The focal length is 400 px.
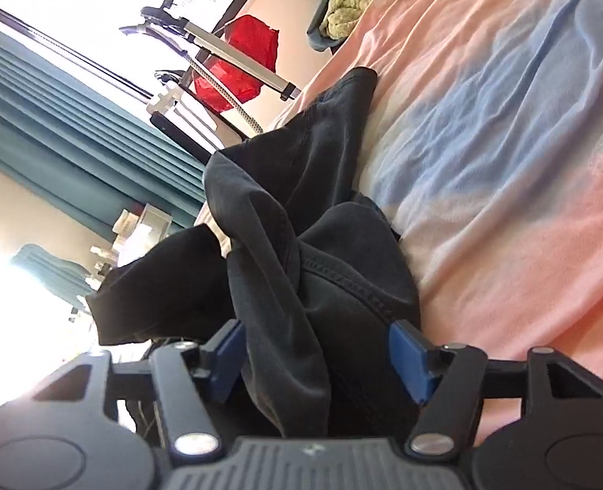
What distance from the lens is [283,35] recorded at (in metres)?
1.66

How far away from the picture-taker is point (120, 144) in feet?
6.09

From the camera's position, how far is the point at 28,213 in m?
1.89

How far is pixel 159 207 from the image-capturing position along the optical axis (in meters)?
2.10

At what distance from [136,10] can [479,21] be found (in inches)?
76.28

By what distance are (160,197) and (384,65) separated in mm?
1780

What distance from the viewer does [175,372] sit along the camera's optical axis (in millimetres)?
83

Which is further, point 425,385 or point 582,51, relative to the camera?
point 582,51

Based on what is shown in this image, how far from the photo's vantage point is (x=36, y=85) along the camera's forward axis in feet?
5.29

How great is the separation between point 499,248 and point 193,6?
1995 mm

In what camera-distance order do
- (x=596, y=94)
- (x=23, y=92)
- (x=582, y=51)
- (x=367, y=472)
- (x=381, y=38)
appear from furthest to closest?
(x=23, y=92), (x=381, y=38), (x=582, y=51), (x=596, y=94), (x=367, y=472)

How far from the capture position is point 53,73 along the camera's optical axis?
1.59 m

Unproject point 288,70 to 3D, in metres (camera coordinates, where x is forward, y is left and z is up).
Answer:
(1.701, 0.063, 0.783)

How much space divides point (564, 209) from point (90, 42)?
2.29m

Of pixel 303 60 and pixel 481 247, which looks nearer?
pixel 481 247

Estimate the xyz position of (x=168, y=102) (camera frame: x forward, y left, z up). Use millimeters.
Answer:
(1165, 422, 444)

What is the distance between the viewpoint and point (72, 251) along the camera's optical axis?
1.97m

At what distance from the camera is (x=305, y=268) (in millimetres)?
278

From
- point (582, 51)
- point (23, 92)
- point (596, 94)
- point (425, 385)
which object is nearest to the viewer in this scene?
point (425, 385)

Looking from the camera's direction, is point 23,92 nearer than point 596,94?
No

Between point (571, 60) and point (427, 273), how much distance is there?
0.640 feet

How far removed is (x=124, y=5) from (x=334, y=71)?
1.72 m

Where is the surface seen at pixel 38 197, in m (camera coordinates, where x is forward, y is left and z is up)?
(2.000, 1.548, 0.269)
